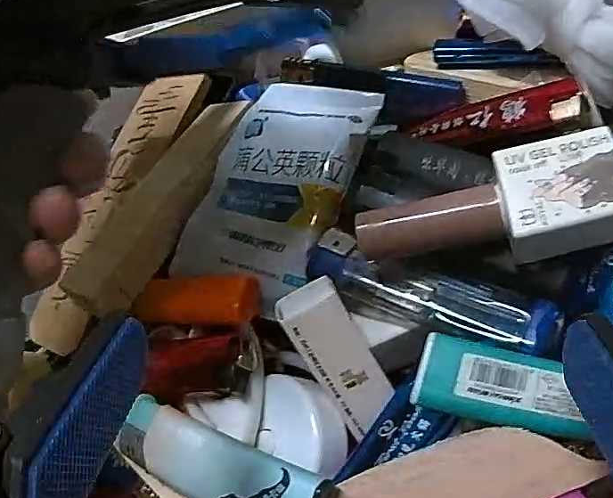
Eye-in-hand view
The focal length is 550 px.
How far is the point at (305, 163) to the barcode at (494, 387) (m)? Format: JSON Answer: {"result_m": 0.110}
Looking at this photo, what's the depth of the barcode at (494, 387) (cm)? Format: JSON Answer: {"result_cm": 14.3}
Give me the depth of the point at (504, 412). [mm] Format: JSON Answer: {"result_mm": 140}
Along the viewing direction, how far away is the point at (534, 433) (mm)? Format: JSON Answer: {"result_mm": 132}
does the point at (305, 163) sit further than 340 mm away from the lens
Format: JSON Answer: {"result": false}
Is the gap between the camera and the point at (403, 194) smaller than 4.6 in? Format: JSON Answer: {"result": false}
